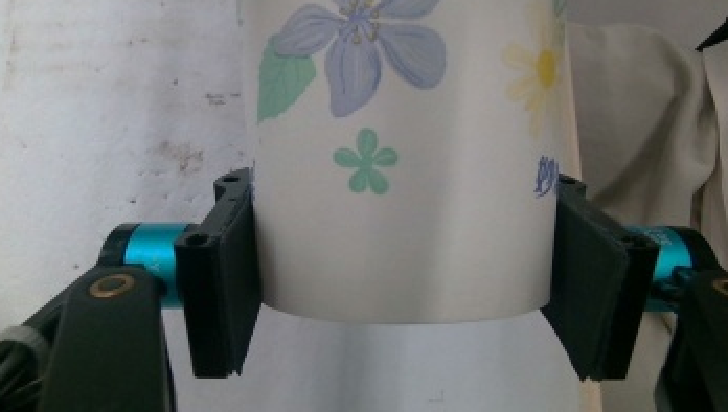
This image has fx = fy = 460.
Going straight from pixel x=342, y=375 to the flowered paper cup near x=402, y=132 covers 0.156 meters.
The z-distance from the camera to the flowered paper cup near x=402, y=132 is 0.058 meters.
Of the two, pixel x=668, y=201 and pixel x=342, y=375, the one nearest the camera is pixel x=342, y=375.
The distance of pixel x=576, y=333 from pixel x=262, y=291 is about 0.051 meters.
Of pixel x=116, y=47 and pixel x=576, y=333, the one farther from the camera is pixel x=116, y=47.
Checking pixel x=406, y=304 against pixel x=501, y=369, the farther from the camera turns out to be pixel x=501, y=369.
From pixel x=116, y=47 to pixel x=406, y=304 it is 0.214 meters.
